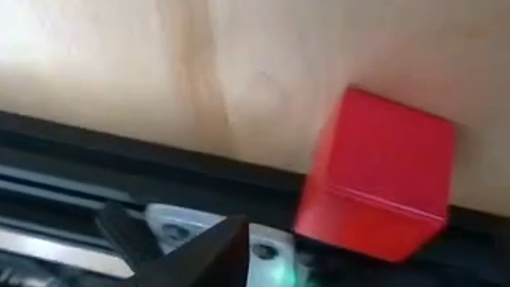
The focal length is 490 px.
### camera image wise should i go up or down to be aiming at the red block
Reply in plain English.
Looks like up.

